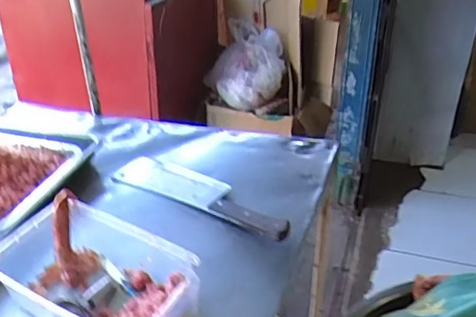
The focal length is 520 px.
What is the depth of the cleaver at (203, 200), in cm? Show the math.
Edge pixels: (124, 164), (290, 227)
Physical span ≈ 29.2 cm
Span in pixels = √((290 - 124)² + (227 - 164)²) = 178 px
Depth = focal length · physical span / span in pixels = 520 · 29.2 / 178 = 85.3 cm
